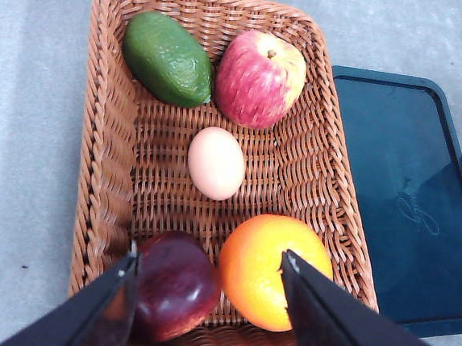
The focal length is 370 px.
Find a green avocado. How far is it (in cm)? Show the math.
Pixel: (165, 57)
Edge pixels: (128, 23), (210, 99)
Size in pixels = sqrt((210 - 128)^2 + (99 - 23)^2) = 112 px
True size: about 8.6 cm
Distance = focal length * true size / size in pixels = 370 * 8.6 / 112 = 28.4 cm
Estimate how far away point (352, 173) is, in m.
0.362
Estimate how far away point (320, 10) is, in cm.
43.8
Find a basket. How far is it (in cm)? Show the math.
Pixel: (138, 194)
Edge pixels: (83, 136), (345, 148)
Size in pixels = sqrt((345 - 83)^2 + (148 - 136)^2) = 262 px
True size: about 19.7 cm
Distance = focal length * true size / size in pixels = 370 * 19.7 / 262 = 27.8 cm
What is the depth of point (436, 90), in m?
0.433
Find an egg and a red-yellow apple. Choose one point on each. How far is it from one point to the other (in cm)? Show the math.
Egg: at (215, 156), depth: about 27.6 cm
Red-yellow apple: at (262, 69), depth: about 27.4 cm
Difference in the image plane: about 7.3 cm
Depth difference = 27.6 - 27.4 = 0.2 cm
Distance = sqrt(difference in the image plane^2 + depth difference^2) = sqrt(7.3^2 + 0.2^2) = 7.3 cm
